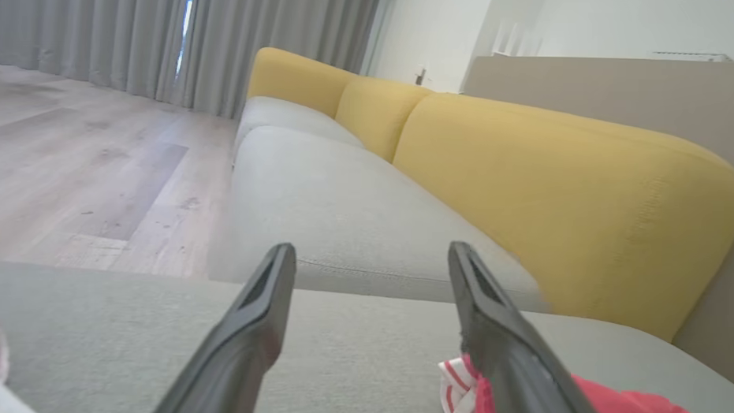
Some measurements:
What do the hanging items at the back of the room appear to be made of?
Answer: They appear to be made of fabric.
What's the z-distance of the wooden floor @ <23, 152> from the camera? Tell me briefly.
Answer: That's 1.41 meters.
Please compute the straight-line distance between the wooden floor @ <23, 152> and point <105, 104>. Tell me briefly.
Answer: roughly 1.24 meters
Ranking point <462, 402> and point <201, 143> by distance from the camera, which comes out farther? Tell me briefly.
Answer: The farther one is point <201, 143>.
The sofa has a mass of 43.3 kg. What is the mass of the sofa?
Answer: 43.3 kg
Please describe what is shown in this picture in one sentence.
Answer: A two-fingered gripper is positioned over a grey and yellow sofa, with a red item beside one finger and a wooden-looking floor and grey curtains in the background.
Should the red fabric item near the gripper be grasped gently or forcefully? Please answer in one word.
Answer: Gently
